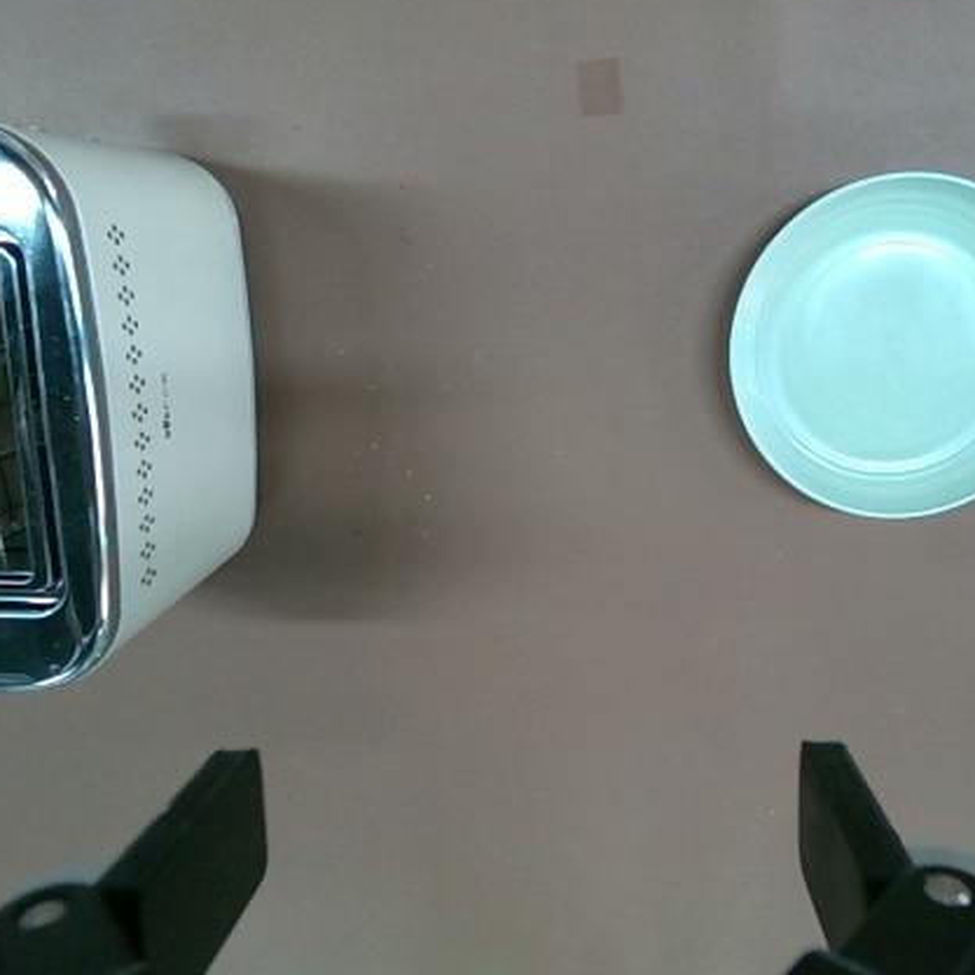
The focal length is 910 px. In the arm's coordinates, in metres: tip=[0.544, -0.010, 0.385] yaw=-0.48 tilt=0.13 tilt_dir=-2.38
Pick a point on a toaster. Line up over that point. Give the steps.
Toaster: pixel (50, 361)
Spot straight below the gripper: (604, 389)
Offset right in the image ~ -0.220 m
Offset up in the image ~ 0.046 m
Image right, in the arm's axes = (cos(yaw), sin(yaw)) = (cos(-0.48), sin(-0.48)) = (0.887, -0.462)
Image up, in the arm's axes = (-sin(yaw), cos(yaw)) = (0.462, 0.887)
Move = offset right * image right + offset up * image up = -0.220 * (0.887, -0.462) + 0.046 * (0.462, 0.887) = (-0.174, 0.142) m
New position = tip + move = (0.544, -0.010) + (-0.174, 0.142) = (0.370, 0.132) m
Length of the move = sqrt((-0.174)**2 + 0.142**2) = 0.225 m
Lined up before moving (within 0.02 m)? 0.225 >= 0.02, so no
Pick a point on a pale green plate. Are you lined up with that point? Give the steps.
Pale green plate: pixel (906, 321)
Spot straight below the gripper: (604, 389)
Offset right in the image ~ 0.176 m
Offset up in the image ~ 0.040 m
Image right, in the arm's axes = (cos(yaw), sin(yaw)) = (cos(-0.48), sin(-0.48)) = (0.887, -0.462)
Image up, in the arm's axes = (-sin(yaw), cos(yaw)) = (0.462, 0.887)
Move = offset right * image right + offset up * image up = 0.176 * (0.887, -0.462) + 0.040 * (0.462, 0.887) = (0.175, -0.046) m
New position = tip + move = (0.544, -0.010) + (0.175, -0.046) = (0.719, -0.056) m
Length of the move = sqrt(0.175**2 + (-0.046)**2) = 0.181 m
Lined up (within 0.02 m)? 0.181 >= 0.02, so no
